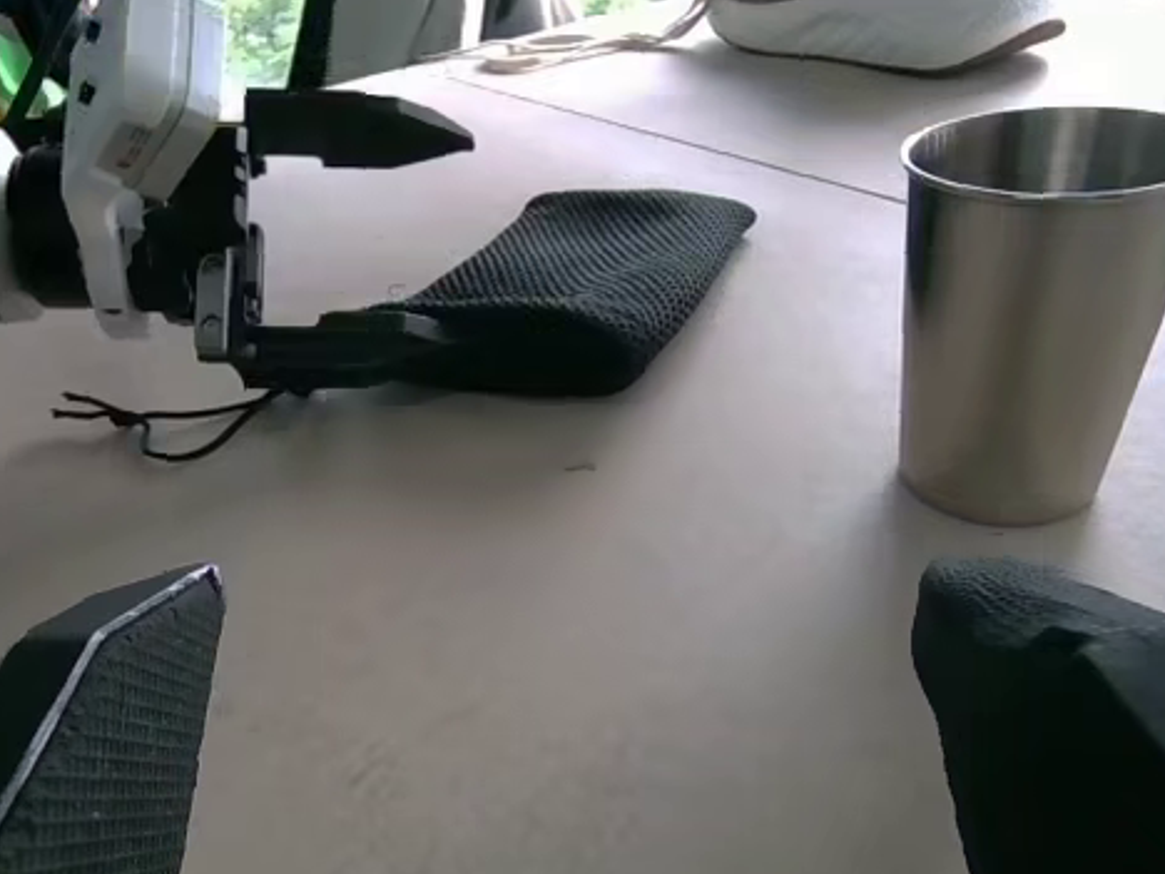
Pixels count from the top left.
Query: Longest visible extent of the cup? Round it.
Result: 10 centimeters.
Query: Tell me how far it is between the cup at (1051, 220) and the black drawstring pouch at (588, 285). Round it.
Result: 17 centimeters.
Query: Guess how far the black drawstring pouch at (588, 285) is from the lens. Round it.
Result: 36 centimeters.
